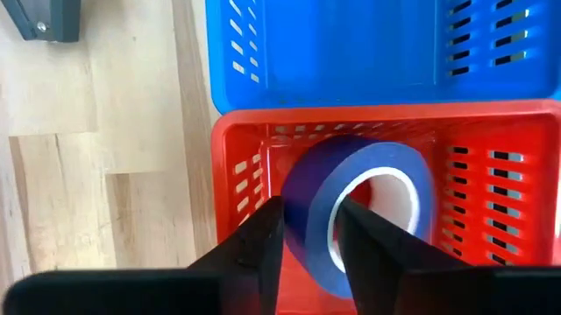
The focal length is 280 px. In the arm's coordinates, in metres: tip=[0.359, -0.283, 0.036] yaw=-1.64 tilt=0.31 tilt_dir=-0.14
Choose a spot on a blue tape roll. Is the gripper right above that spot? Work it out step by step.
Blue tape roll: at (323, 203)
Going straight down, the gripper lands at: (314, 206)
Error right in the picture ≈ 0.002 m
Error up in the picture ≈ 0.005 m
Picture right, in the arm's axes = (cos(yaw), sin(yaw)) = (cos(-1.64), sin(-1.64)) = (-0.069, -0.998)
Picture up, in the arm's axes = (-sin(yaw), cos(yaw)) = (0.998, -0.069)
Move = error right × picture right + error up × picture up = 0.002 × (-0.069, -0.998) + 0.005 × (0.998, -0.069) = (0.005, -0.002) m
Goal = tip + move = (0.359, -0.283) + (0.005, -0.002) = (0.364, -0.285) m
Length of the move = √(0.005² + (-0.002)²) = 0.005 m
Lined up (within 0.02 m)? 0.005 < 0.02, so yes
